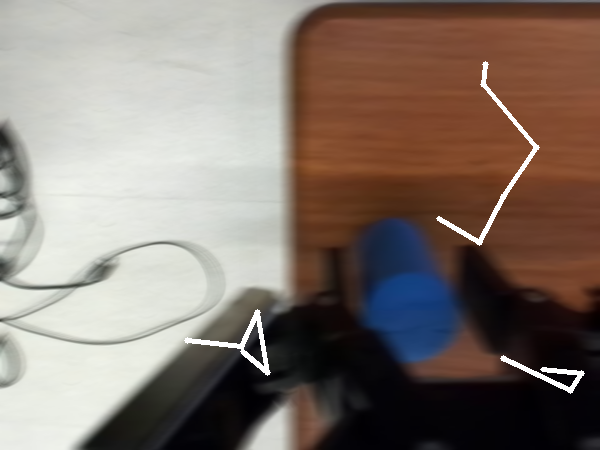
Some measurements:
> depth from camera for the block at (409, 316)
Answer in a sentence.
The camera sees the block at (409, 316) at a depth of 14 cm.
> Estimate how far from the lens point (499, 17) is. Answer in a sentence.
Point (499, 17) has a depth from the camera of 17 cm.
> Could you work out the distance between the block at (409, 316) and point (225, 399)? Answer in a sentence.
The distance of the block at (409, 316) from point (225, 399) is about 7 cm.
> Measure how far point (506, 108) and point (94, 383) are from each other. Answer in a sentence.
The estimated distance from point (94, 383) to point (506, 108) is 127 cm.
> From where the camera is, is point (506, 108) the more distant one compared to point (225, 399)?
yes
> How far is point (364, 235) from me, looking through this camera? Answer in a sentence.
Looking through the camera, point (364, 235) is about 19 cm away.
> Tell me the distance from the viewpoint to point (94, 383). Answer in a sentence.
The camera is separated from point (94, 383) by 120 cm.
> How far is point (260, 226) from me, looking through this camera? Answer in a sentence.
Measured from the camera, point (260, 226) is 102 cm away.
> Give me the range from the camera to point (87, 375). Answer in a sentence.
The depth at point (87, 375) is 120 cm.
